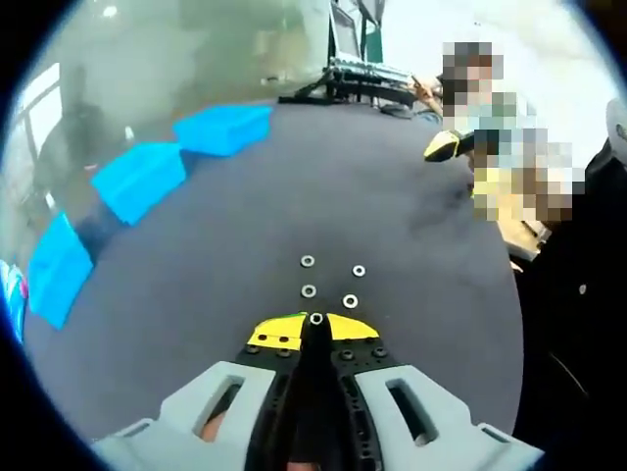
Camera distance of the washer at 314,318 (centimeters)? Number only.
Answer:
12.3
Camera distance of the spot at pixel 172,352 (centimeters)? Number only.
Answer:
9.4
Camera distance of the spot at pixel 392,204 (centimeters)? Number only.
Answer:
21.2
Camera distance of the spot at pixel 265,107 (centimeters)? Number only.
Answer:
32.8
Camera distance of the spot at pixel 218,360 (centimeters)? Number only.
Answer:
9.8
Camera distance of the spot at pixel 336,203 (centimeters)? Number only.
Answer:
20.9
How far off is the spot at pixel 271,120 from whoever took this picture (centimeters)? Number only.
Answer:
43.2
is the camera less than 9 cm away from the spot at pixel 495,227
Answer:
Nope.
